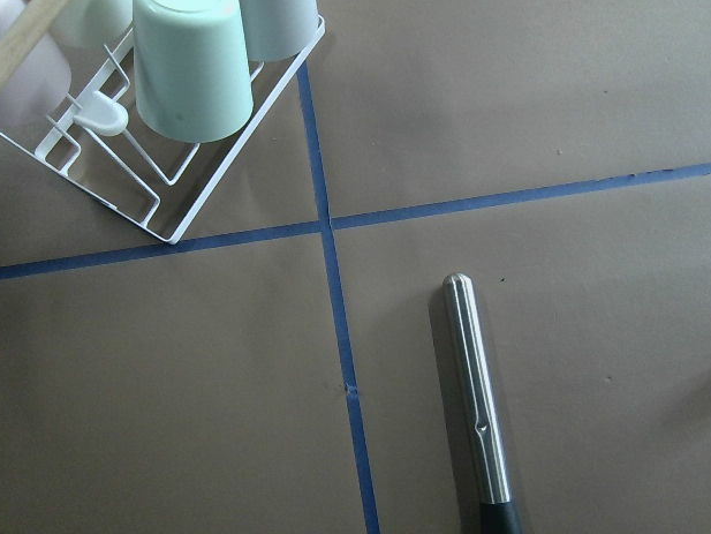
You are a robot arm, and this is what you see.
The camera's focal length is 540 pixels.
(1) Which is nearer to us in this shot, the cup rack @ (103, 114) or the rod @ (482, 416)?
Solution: the cup rack
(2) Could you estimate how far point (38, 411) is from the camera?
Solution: 410 mm
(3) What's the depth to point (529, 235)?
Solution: 444 mm
